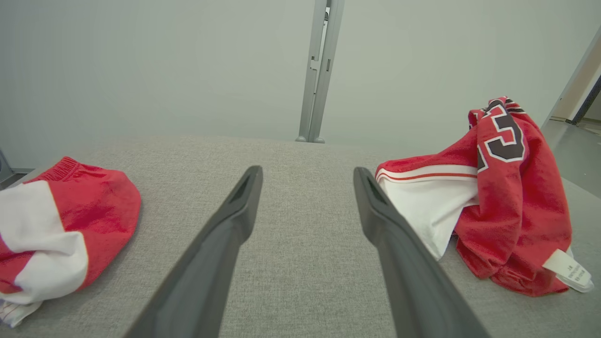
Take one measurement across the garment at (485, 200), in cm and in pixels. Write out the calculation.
Physical span: about 17.6 cm
Edges: (452, 145), (542, 295)
Span in the image = sqrt((542 - 452)^2 + (295 - 145)^2) = 175 px
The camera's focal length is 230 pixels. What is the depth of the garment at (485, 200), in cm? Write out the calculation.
Depth = focal length * physical span / span in the image = 230 * 17.6 / 175 = 23.1 cm
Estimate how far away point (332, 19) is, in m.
0.639
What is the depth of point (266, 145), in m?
0.442
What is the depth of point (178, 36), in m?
0.615
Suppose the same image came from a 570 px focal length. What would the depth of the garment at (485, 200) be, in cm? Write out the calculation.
Depth = focal length * physical span / span in the image = 570 * 17.6 / 175 = 57.3 cm
